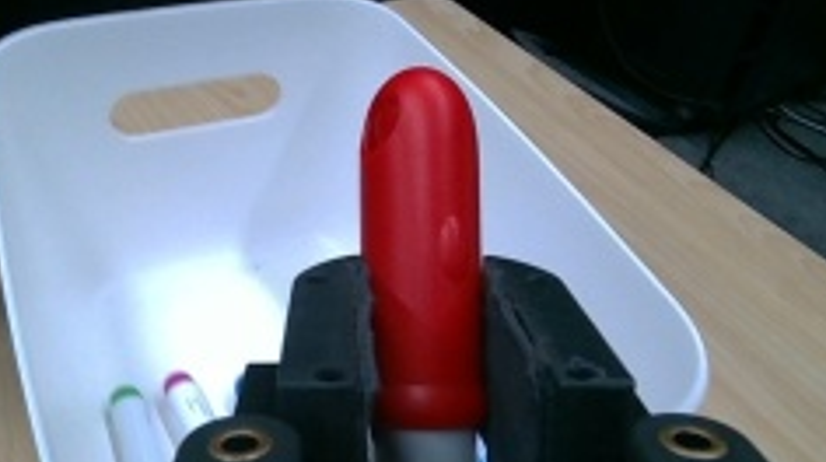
The object referred to as the red-capped marker at column 418, row 141 is roughly 1.9 inches long.
The red-capped marker at column 418, row 141 is roughly 0.6 inches across.
